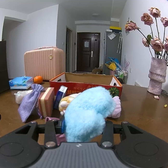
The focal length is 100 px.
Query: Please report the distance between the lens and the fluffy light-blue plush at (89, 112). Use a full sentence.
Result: From the lens, the fluffy light-blue plush at (89, 112) is about 9.1 centimetres away.
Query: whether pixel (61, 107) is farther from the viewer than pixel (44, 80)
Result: no
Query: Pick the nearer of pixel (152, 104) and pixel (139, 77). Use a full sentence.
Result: Measured from the camera, the closer of pixel (152, 104) and pixel (139, 77) is pixel (152, 104).
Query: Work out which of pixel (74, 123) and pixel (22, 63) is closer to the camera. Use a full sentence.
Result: For pixel (74, 123) versus pixel (22, 63), closer to the camera is pixel (74, 123).
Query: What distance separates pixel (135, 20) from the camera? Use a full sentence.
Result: Pixel (135, 20) lies at roughly 129.9 centimetres from the camera.
